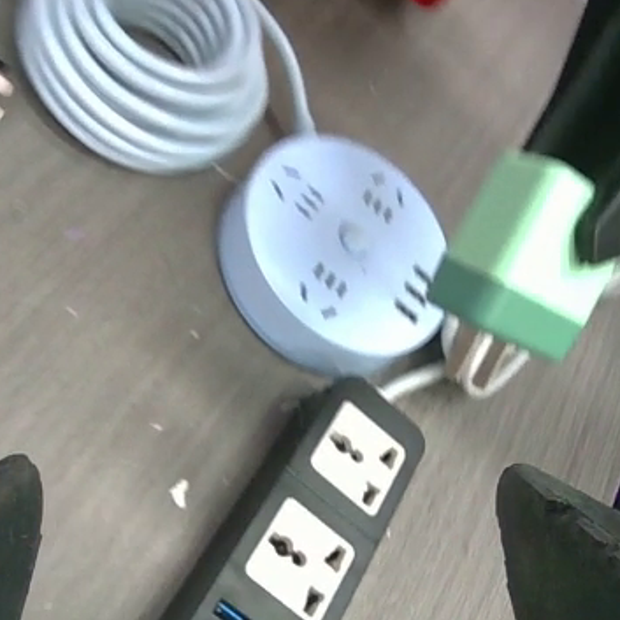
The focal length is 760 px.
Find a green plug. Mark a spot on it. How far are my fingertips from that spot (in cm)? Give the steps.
Where the fingertips would meet: pixel (266, 474), depth ≈ 14.9 cm
Green plug: pixel (513, 281), depth ≈ 19.3 cm
Ahead = object depth - fingertip depth = 19.3 - 14.9 = 4.4 cm
Right of the fingertips ≈ 6.2 cm
Down from the fingertips ≈ -4.3 cm
Straight-line distance = sqrt(ahead^2 + right^2 + down^2) = sqrt(4.4^2 + 6.2^2 + (-4.3)^2) = 8.7 cm
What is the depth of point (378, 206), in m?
0.352
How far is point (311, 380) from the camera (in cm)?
33.7
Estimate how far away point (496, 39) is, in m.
0.499
